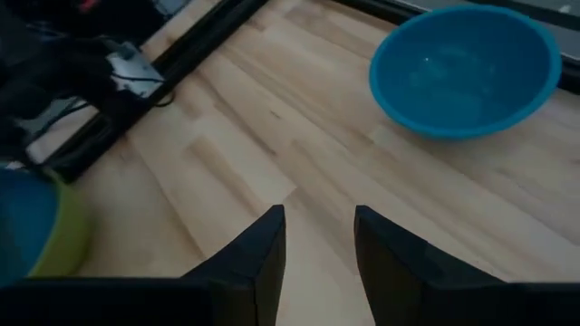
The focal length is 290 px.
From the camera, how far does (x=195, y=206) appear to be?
381 millimetres

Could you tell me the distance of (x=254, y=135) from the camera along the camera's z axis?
40.0 cm

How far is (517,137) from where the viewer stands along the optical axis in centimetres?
28.5

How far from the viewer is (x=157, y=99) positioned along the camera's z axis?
0.50m

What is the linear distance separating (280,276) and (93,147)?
20.48 inches

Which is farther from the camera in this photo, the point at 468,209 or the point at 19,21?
the point at 19,21

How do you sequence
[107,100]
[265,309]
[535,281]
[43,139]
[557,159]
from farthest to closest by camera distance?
[43,139] → [107,100] → [557,159] → [535,281] → [265,309]

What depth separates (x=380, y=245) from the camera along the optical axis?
0.08 m

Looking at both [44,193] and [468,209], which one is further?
[44,193]

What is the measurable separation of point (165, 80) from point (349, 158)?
354 millimetres

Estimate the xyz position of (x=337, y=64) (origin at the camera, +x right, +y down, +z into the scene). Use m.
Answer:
(0.063, -0.137, 0.406)

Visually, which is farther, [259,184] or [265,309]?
[259,184]

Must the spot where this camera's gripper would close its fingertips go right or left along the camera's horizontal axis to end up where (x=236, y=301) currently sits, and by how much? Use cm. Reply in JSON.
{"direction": "left", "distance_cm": 1.9}

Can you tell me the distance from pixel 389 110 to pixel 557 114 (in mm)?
166

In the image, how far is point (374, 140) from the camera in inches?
13.20

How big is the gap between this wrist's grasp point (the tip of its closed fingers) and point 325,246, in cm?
20.5

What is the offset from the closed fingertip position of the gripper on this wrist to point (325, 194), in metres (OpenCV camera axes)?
(0.027, 0.015, 0.218)

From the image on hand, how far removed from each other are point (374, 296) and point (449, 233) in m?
0.22

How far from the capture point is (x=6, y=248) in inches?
14.35

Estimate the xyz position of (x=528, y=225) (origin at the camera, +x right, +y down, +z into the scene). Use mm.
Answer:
(203, 53, 250)

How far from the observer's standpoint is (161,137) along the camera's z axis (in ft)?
1.52

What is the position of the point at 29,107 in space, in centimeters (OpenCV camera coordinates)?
(-28.6, -6.2, 31.8)

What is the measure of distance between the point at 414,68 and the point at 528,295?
338 mm

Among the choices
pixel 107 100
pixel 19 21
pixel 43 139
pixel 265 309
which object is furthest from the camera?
pixel 43 139

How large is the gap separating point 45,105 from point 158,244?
0.21 m

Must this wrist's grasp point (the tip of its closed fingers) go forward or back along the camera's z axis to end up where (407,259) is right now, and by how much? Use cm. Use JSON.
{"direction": "back", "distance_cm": 4.2}

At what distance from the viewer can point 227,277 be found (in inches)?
2.22
